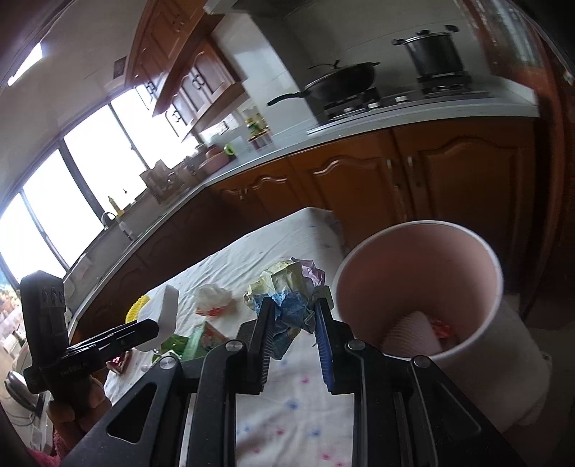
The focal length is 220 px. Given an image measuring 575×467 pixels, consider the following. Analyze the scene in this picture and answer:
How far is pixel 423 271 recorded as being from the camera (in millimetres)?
310

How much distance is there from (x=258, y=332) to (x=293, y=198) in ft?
3.290

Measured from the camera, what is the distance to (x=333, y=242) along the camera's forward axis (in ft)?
1.367

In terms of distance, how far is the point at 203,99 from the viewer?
1.231 metres

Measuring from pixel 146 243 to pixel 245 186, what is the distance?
32.14 inches

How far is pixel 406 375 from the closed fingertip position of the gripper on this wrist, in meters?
0.079

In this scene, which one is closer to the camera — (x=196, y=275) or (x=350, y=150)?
(x=196, y=275)

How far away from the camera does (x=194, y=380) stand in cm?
6.3

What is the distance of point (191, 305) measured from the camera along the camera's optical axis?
455mm

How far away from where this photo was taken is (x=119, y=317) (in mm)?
1139

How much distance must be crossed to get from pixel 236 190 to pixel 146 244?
744mm

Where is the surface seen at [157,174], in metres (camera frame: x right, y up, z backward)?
(-1.146, 0.617, -1.577)

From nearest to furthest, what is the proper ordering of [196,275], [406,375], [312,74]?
[406,375] → [196,275] → [312,74]

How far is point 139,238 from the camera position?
137.2 cm

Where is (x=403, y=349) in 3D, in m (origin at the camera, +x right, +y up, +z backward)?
(0.176, -0.163, -0.291)

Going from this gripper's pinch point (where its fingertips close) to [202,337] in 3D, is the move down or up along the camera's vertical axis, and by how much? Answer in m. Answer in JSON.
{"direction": "down", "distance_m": 0.096}

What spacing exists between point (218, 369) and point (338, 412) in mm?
167

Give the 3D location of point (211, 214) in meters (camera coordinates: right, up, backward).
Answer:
(-0.603, 0.242, -1.588)

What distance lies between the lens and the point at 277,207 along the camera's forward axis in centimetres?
119.0

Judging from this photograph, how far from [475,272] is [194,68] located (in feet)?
5.722

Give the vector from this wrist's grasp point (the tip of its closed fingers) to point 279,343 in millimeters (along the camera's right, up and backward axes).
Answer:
(-9, -25, -1)

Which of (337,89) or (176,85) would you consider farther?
(176,85)

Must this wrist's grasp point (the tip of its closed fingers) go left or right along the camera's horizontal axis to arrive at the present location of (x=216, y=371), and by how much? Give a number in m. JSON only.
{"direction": "left", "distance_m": 0.026}

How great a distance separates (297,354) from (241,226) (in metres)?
1.432

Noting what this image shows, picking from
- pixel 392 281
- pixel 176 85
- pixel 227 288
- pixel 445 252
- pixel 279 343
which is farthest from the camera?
pixel 176 85

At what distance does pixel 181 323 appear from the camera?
0.417m

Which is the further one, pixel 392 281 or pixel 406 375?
pixel 392 281
